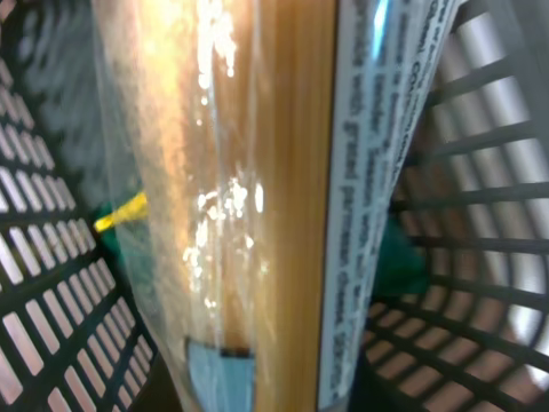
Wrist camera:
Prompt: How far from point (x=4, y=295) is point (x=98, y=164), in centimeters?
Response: 17.1

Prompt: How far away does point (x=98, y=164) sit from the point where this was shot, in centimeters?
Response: 33.1

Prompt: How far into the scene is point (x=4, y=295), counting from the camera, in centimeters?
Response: 18.2

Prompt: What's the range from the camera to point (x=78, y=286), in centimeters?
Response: 25.2

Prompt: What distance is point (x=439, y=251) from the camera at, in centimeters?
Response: 28.3

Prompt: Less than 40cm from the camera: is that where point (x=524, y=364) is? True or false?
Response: true

